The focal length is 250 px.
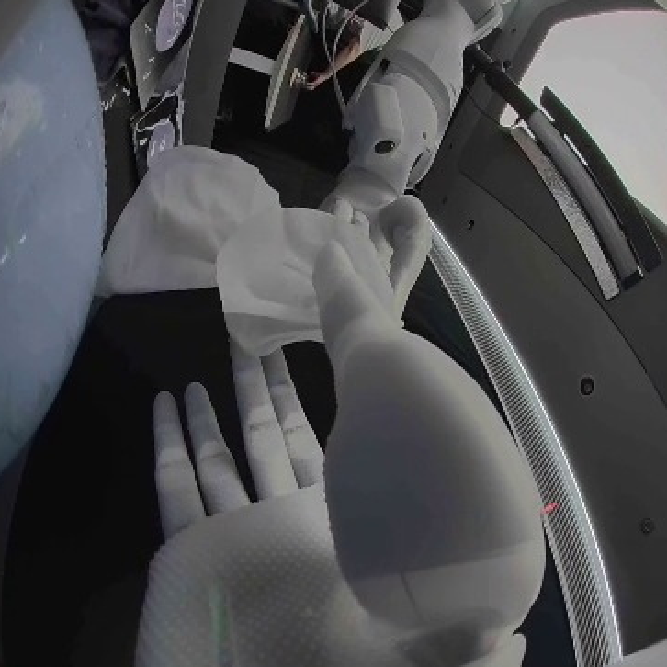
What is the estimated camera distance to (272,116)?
1276 millimetres

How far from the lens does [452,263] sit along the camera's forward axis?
1.879 m

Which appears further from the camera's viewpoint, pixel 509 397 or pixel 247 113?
pixel 247 113

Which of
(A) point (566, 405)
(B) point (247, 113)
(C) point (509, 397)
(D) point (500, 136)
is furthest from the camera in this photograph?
(B) point (247, 113)

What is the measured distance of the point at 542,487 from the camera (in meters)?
0.861

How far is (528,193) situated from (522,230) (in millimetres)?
236

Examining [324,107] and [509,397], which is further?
[324,107]

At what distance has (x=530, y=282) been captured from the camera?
122.5cm

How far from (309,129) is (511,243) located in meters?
2.011

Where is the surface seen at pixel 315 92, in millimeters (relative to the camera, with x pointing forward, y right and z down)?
(2028, -202, -1884)

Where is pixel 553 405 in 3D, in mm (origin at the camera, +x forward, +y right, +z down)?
(948, 1148, 267)

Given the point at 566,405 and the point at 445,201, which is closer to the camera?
the point at 566,405

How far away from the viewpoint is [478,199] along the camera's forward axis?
175.3 centimetres

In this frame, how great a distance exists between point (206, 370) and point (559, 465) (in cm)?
152.5

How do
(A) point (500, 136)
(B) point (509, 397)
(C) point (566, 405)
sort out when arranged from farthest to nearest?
1. (A) point (500, 136)
2. (B) point (509, 397)
3. (C) point (566, 405)

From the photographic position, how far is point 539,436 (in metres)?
0.968

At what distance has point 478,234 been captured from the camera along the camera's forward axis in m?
1.706

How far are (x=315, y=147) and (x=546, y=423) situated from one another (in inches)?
105.11

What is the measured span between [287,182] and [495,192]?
158.3 centimetres

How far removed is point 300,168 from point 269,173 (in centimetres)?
53.4

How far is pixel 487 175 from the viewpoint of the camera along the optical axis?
1.683 m

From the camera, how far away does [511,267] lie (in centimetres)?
137.4

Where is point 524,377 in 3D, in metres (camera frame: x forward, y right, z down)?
(1.137, 1.084, 0.174)
